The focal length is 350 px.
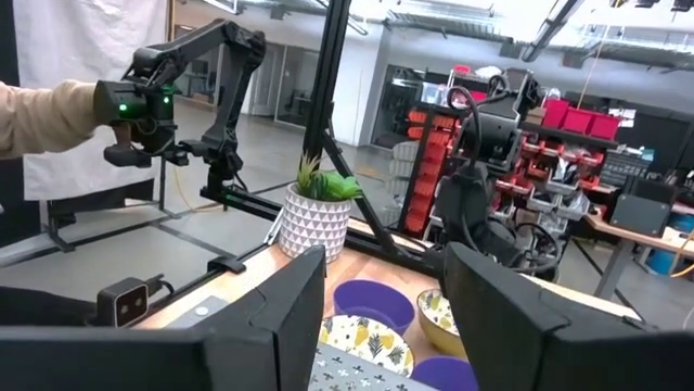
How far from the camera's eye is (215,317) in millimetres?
61

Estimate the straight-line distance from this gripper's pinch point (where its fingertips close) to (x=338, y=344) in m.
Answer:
0.379

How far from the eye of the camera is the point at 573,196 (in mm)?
2023

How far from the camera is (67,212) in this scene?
7.208 ft

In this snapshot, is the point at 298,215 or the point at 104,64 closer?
the point at 298,215

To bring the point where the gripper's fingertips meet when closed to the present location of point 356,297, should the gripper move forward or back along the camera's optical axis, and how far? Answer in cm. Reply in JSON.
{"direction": "forward", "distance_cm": 45.0}

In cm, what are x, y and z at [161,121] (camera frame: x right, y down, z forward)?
(-31.5, -13.0, 58.2)

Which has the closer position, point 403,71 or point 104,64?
point 104,64

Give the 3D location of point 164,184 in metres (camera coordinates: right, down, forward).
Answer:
(-1.552, -0.123, 2.918)

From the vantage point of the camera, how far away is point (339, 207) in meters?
0.665

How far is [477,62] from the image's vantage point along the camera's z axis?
15.985ft

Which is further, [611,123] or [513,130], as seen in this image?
[611,123]

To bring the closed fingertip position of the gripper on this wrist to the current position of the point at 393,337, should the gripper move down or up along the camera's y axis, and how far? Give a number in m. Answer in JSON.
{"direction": "down", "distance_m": 0.158}

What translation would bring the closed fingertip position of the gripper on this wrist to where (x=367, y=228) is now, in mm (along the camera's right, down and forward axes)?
(35, 55, 747)

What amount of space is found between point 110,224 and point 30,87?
99.9cm

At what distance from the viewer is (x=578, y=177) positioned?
2015mm

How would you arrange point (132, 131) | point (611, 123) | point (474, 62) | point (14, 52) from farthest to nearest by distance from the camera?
point (474, 62), point (611, 123), point (14, 52), point (132, 131)

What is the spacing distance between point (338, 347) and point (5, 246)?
230.4cm

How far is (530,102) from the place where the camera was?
62.5cm

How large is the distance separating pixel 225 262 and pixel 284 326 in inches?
22.75

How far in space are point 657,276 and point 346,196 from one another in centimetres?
435.5

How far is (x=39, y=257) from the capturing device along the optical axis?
6.185 ft

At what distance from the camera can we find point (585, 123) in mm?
1957

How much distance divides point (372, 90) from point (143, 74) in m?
4.923

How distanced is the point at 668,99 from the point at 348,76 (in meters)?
3.970

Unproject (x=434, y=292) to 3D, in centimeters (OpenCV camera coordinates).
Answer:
(15.5, 16.9, 62.9)

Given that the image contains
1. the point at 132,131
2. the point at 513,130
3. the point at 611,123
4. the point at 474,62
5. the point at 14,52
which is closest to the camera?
the point at 513,130
